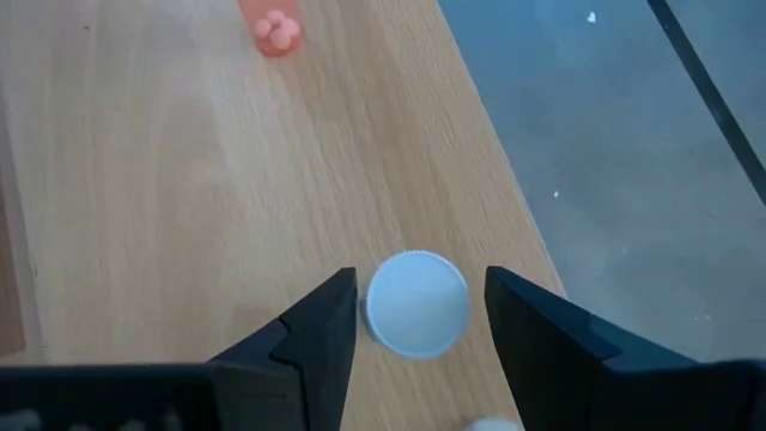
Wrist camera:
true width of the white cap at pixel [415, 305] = 1.0 inches
